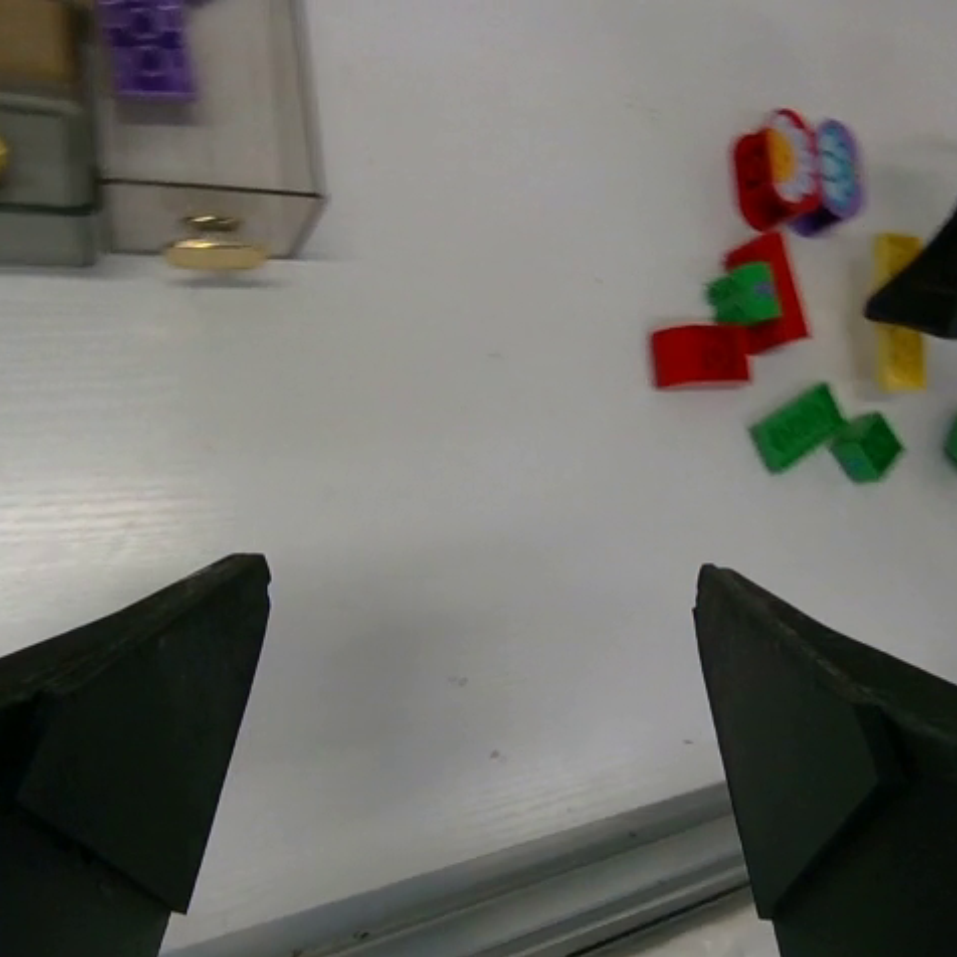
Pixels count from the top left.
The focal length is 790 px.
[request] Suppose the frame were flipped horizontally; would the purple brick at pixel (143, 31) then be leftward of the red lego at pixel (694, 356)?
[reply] no
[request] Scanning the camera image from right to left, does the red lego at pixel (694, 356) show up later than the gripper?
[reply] no
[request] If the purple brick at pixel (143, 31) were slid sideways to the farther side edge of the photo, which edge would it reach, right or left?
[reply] right
